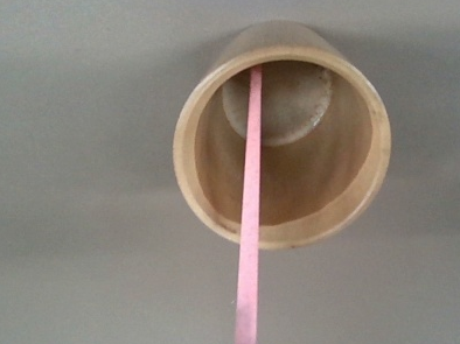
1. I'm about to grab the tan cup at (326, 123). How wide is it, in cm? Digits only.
7.9
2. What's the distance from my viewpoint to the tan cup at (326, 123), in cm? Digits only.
27.1
